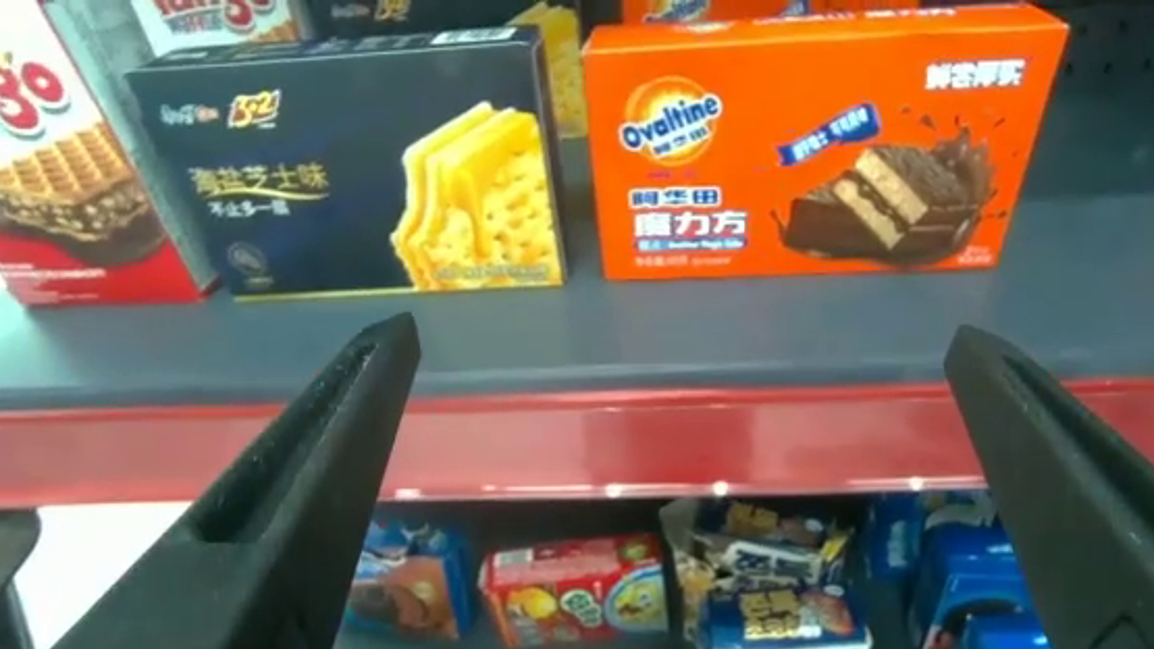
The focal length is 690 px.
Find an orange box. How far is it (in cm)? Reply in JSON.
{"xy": [826, 136], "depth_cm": 26.8}
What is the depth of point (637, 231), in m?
0.300
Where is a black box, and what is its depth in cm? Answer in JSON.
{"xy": [348, 169], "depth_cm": 28.1}
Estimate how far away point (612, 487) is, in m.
0.269
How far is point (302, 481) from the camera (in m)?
0.087
